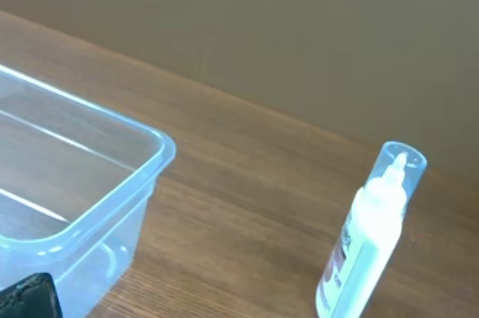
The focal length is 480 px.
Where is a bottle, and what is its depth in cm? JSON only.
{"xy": [367, 242], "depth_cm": 29.7}
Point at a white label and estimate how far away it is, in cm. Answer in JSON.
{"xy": [335, 279], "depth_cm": 32.4}
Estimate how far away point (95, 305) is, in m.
0.295
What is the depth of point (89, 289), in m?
0.274
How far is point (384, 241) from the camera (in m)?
0.295
